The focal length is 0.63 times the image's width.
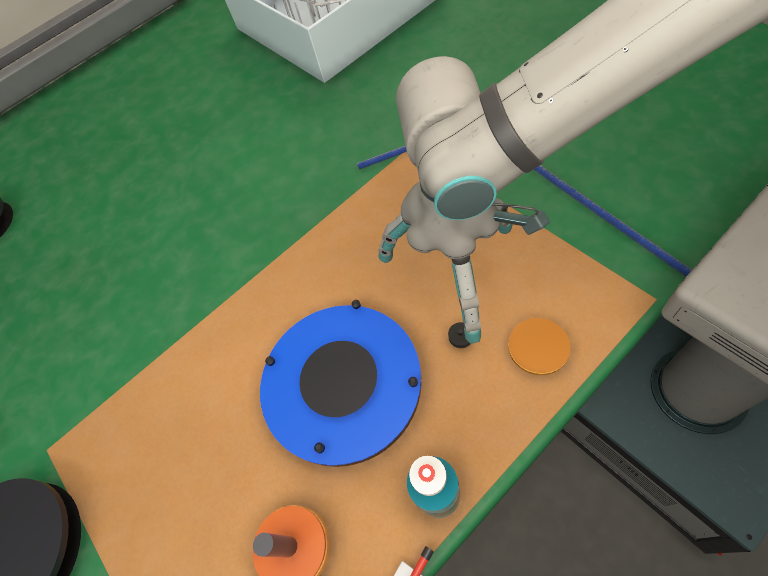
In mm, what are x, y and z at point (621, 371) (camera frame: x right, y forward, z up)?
(586, 1207, -206)

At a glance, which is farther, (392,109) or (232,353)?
(392,109)

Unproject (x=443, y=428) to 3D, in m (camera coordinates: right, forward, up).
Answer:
(0.097, 0.795, -0.229)

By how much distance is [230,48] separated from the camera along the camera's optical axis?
1423 mm

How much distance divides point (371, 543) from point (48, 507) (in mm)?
527

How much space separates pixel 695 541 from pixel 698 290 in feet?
2.910

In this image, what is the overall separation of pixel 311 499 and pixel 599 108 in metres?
0.684

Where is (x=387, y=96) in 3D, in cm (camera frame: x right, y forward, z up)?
(0.9, 121.1, 47.5)

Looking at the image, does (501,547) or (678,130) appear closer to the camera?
(678,130)

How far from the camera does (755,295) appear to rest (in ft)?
2.077

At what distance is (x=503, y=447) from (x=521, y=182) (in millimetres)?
540

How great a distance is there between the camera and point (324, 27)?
3.851 ft

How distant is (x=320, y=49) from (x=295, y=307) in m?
0.673

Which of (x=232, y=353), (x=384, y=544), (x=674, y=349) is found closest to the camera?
(x=384, y=544)

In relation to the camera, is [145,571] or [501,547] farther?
[501,547]

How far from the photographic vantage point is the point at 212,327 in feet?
3.156

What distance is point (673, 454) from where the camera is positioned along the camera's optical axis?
109.9cm

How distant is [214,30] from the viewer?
148.3cm

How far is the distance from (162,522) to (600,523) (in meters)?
1.106

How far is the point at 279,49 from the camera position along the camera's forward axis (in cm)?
134.0

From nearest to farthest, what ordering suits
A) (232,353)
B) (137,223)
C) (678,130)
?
(232,353) → (678,130) → (137,223)

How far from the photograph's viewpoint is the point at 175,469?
0.834 meters

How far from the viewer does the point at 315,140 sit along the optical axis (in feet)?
3.859
